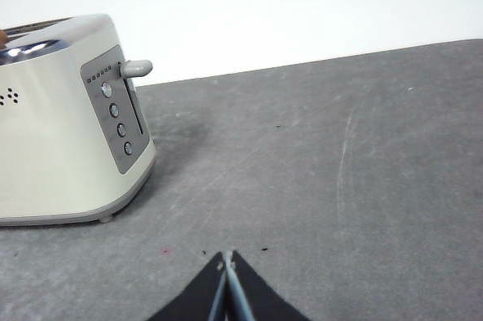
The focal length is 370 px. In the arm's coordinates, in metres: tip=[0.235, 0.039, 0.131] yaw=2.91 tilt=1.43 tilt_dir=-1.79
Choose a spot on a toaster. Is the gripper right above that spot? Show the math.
Toaster: at (41, 142)
Spot straight below the gripper: below the picture
Gap right in the picture: about -0.164 m
Gap up in the picture: about 0.207 m
Picture right, in the arm's axes = (cos(yaw), sin(yaw)) = (cos(2.91), sin(2.91)) = (-0.973, 0.230)
Picture up, in the arm's axes = (-sin(yaw), cos(yaw)) = (-0.230, -0.973)
Move = gap right * picture right + gap up * picture up = -0.164 * (-0.973, 0.230) + 0.207 * (-0.230, -0.973) = (0.112, -0.239) m
Target = tip + move = (0.235, 0.039) + (0.112, -0.239) = (0.347, -0.200) m
Length of the move = sqrt(0.112^2 + (-0.239)^2) = 0.264 m
Lined up (within 0.02 m)? 0.264 >= 0.02, so no
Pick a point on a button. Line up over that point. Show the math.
Button: at (107, 90)
Spot straight below the gripper: below the picture
Gap right in the picture: about -0.112 m
Gap up in the picture: about 0.255 m
Picture right, in the arm's axes = (cos(yaw), sin(yaw)) = (cos(2.91), sin(2.91)) = (-0.973, 0.230)
Picture up, in the arm's axes = (-sin(yaw), cos(yaw)) = (-0.230, -0.973)
Move = gap right * picture right + gap up * picture up = -0.112 * (-0.973, 0.230) + 0.255 * (-0.230, -0.973) = (0.050, -0.274) m
Target = tip + move = (0.235, 0.039) + (0.050, -0.274) = (0.285, -0.235) m
Length of the move = sqrt(0.050^2 + (-0.274)^2) = 0.279 m
Lined up already (within 0.02 m)? 0.279 >= 0.02, so no
